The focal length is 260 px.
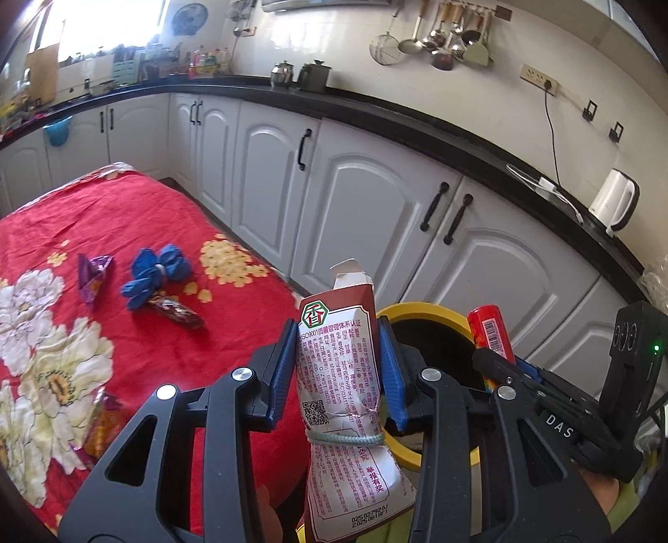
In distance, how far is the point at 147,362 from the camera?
6.86 inches

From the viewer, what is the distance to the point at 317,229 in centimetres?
78.0

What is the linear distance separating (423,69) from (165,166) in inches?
62.33

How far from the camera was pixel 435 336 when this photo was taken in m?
0.412

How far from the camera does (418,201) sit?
551 mm

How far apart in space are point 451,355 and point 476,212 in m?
0.295

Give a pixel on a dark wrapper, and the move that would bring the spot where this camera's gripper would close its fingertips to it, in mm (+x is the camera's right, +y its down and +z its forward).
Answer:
(177, 311), offset (-150, 9, 81)

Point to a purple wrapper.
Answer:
(93, 276)

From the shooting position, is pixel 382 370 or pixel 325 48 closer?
pixel 382 370

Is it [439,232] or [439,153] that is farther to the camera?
[439,232]

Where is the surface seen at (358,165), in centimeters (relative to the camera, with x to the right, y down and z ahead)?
(6.2, -25.0, 60.3)

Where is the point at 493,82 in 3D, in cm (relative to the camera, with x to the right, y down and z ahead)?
(62.4, -71.6, 66.3)

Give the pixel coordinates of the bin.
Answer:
[422,311]

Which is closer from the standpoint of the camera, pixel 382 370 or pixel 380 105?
pixel 382 370

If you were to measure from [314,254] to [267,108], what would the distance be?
0.512 metres

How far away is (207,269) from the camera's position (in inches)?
10.72

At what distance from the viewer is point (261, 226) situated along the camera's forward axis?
956 mm

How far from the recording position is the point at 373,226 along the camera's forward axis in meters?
0.654

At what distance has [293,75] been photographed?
98.9cm

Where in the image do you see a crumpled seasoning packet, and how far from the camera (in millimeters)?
[337, 376], 94 millimeters

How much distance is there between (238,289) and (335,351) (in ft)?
0.635
